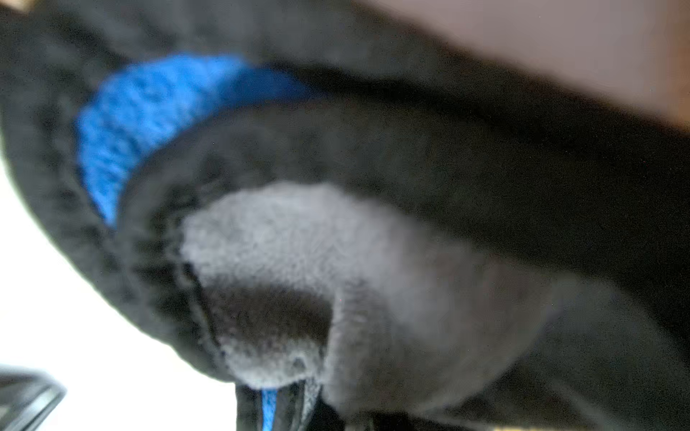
[request] Estimate the distance between the camera and the spot at pixel <316, 387>.
[reply] Roughly 9.9 cm.
[request] Estimate the distance between the camera and the spot at pixel <338, 352>.
[reply] Roughly 7.9 cm.
[request] Estimate the distance between the camera and the spot at pixel <316, 406>.
[reply] Roughly 6.5 cm.
